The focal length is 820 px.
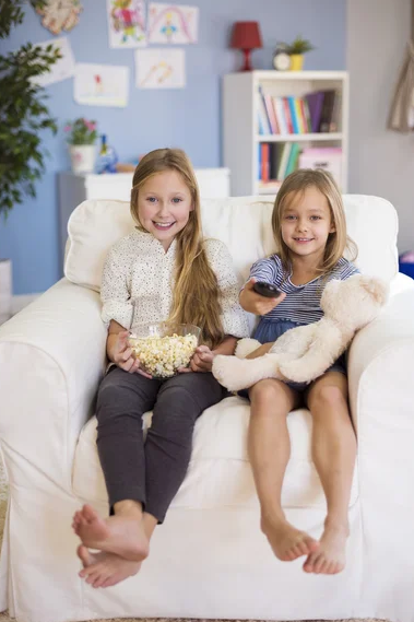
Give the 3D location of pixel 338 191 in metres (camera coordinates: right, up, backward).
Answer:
(0.32, 0.29, -1.97)

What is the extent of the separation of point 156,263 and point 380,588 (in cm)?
91

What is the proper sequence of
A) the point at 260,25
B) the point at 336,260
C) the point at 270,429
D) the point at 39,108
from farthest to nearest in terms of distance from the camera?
the point at 260,25 → the point at 39,108 → the point at 336,260 → the point at 270,429

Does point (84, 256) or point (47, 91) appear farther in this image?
point (47, 91)

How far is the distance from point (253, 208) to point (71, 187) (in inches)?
81.3

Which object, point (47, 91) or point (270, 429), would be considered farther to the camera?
point (47, 91)

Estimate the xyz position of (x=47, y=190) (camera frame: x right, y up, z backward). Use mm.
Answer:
(-817, 616, -4198)

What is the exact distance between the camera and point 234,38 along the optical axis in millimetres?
4303

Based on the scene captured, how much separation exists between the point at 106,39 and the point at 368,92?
4.79ft

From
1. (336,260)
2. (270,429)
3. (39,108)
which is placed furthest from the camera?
(39,108)

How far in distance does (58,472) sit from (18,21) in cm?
264

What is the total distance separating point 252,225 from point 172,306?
32cm

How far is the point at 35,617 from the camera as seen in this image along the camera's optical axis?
1.65 m

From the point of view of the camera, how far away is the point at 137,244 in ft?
6.69

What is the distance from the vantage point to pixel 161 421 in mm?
1586

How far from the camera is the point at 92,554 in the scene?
138cm

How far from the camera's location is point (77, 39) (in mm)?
4103

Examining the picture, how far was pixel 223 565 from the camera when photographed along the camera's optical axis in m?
1.62

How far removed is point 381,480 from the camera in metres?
1.57

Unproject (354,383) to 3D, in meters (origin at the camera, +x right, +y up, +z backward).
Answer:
(0.28, -0.14, -1.57)

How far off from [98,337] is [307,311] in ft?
1.61

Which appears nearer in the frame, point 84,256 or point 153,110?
point 84,256

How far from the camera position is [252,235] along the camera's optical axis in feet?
6.91
